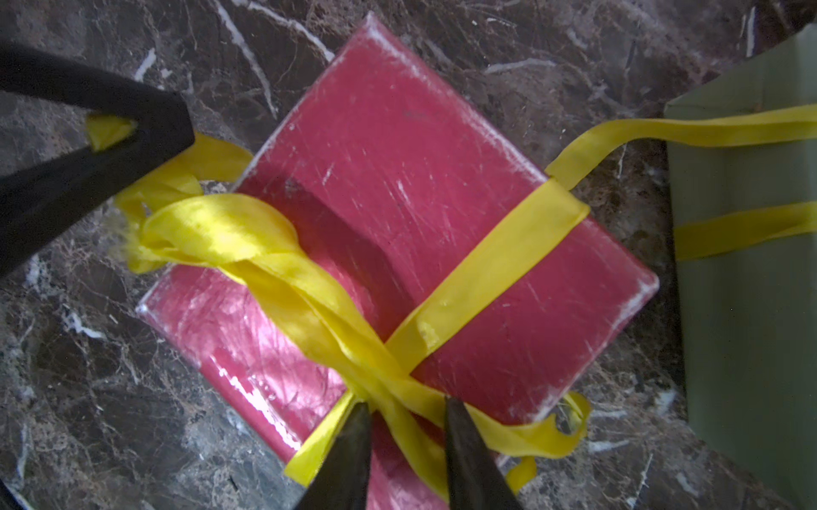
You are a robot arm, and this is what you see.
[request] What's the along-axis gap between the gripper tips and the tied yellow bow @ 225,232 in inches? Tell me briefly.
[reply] Roughly 0.5 inches ahead of the tips.
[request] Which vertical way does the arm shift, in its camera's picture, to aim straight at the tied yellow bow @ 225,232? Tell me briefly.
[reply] Up, in the image.
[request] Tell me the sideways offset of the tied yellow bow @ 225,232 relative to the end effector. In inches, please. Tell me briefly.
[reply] I'd say 2.1 inches to the left.
